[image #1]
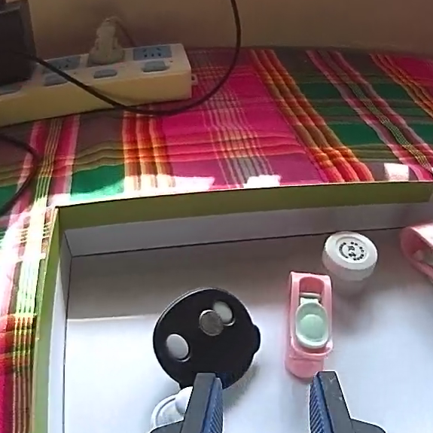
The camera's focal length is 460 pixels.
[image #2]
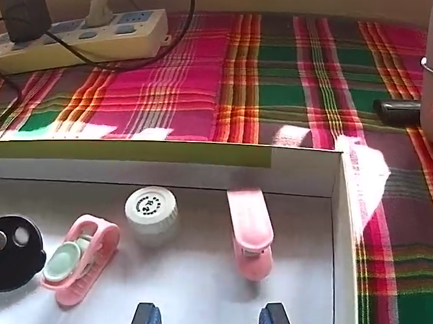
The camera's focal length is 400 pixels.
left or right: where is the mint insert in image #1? right
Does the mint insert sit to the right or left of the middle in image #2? left
